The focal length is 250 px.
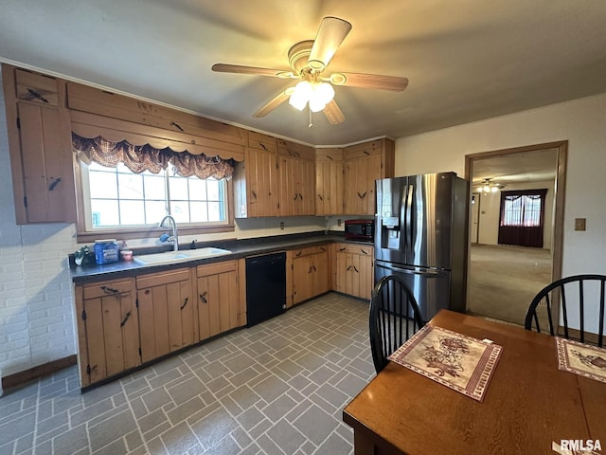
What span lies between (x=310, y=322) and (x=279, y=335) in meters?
0.45

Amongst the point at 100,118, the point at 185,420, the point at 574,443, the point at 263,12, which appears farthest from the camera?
the point at 100,118

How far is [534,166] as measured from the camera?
5.39 meters

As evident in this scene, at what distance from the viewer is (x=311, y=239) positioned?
399 cm

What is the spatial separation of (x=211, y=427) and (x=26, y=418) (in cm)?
127

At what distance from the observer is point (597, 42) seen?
162cm

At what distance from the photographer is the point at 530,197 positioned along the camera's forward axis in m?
8.71

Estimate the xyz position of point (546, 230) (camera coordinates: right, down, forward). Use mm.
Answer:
(8465, 115, 8531)

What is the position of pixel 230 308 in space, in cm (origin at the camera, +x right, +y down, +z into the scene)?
(-81, 90, 273)

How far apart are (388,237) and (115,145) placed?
3.09 meters

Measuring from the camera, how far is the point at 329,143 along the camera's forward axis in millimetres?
3965

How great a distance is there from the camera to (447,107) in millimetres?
2625

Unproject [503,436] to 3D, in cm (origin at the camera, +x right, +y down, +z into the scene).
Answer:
(53, 56, 66)

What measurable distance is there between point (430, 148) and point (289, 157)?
1992 mm

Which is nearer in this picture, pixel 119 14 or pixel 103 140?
pixel 119 14

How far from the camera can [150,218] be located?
2684mm

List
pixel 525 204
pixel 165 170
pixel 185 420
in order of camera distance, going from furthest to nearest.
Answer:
pixel 525 204
pixel 165 170
pixel 185 420

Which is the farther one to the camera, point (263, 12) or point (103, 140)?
point (103, 140)

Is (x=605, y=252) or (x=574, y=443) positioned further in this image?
(x=605, y=252)

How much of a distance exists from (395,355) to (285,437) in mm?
1010

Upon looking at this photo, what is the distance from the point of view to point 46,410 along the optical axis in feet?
5.61

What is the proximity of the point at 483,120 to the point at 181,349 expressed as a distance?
4.22 m

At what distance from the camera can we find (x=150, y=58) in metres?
1.76
